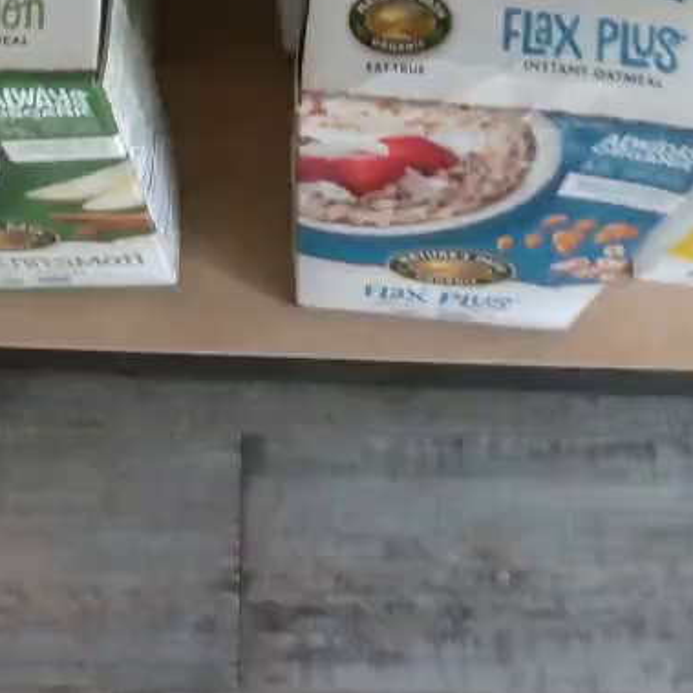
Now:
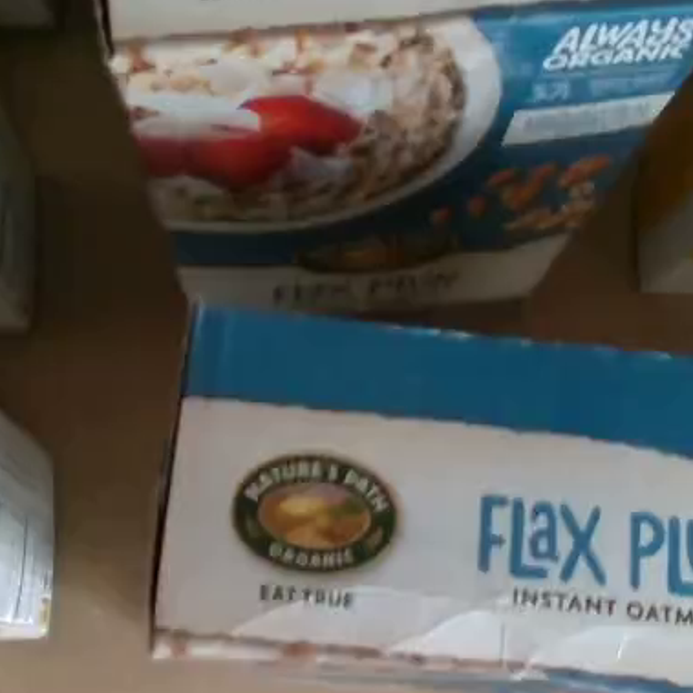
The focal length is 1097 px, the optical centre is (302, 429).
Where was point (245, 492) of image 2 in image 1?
[356, 12]
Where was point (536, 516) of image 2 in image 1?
[539, 23]
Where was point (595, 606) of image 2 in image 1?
[574, 75]
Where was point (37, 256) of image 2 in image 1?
[161, 4]
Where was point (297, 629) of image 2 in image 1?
[388, 91]
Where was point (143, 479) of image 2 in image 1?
[246, 175]
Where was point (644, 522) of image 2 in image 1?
[606, 27]
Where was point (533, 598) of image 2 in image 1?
[535, 70]
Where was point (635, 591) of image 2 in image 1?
[599, 66]
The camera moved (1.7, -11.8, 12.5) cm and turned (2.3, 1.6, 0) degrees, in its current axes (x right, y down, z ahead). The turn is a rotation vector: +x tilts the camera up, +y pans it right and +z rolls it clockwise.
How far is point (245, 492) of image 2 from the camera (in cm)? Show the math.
Match in image 1: (356, 12)
Lens distortion: small
Corrected for the turn = (356, 12) rotated by (-2.3, -1.6, 0) degrees = (325, 62)
Parallax in y = 62 - 492 = -430 px
Pixels from centre = 62 - 429 = -367 px
Depth = (focal length * move down - pixels from centre * move ahead) / parallax = (1097 * (-11.8) - (-367) * 12.5) / (-430) = (-12944.6 - (-4587.5)) / (-430) = -8357.1 / (-430) = 19.4 cm
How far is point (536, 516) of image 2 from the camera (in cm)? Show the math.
Match in image 1: (539, 23)
Lens distortion: small
Corrected for the turn = (539, 23) rotated by (-2.3, -1.6, 0) degrees = (504, 74)
Parallax in y = 74 - 516 = -442 px
Pixels from centre = 74 - 429 = -355 px
Depth = (focal length * move down - pixels from centre * move ahead) / parallax = (1097 * (-11.8) - (-355) * 12.5) / (-442) = (-12944.6 - (-4437.5)) / (-442) = -8507.1 / (-442) = 19.2 cm
